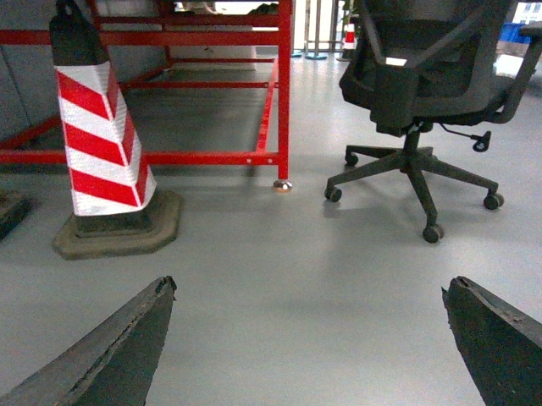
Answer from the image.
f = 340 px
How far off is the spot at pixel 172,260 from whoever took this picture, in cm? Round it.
99 centimetres

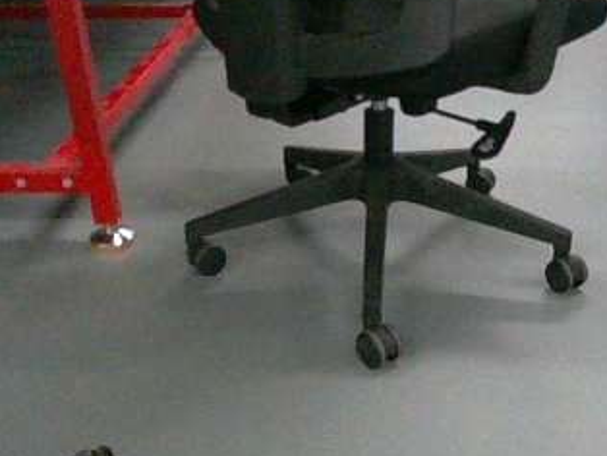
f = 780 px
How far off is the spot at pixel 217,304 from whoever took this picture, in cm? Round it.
122 centimetres

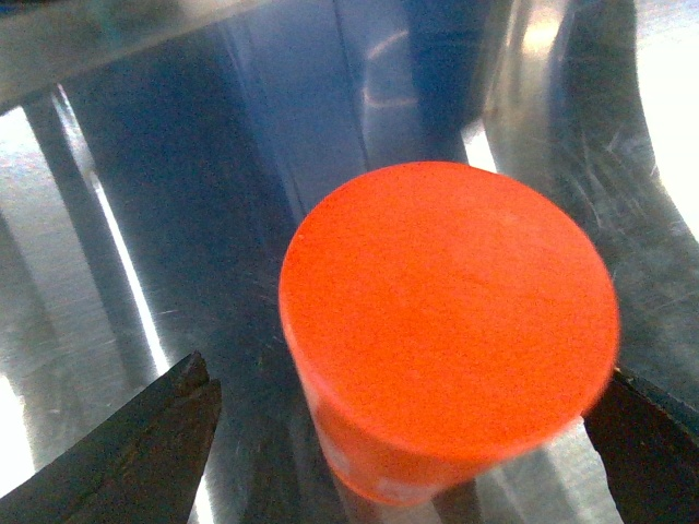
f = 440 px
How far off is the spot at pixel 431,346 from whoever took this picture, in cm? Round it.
6 centimetres

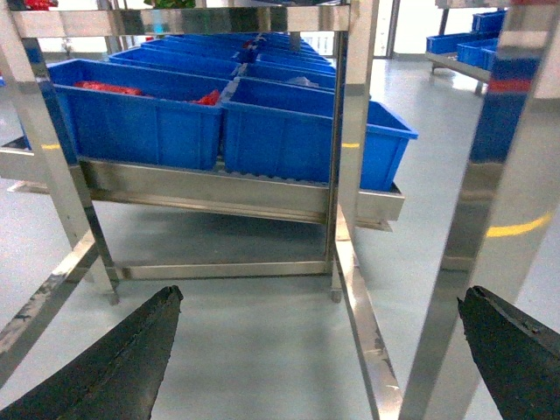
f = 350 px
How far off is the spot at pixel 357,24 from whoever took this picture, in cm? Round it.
58 centimetres

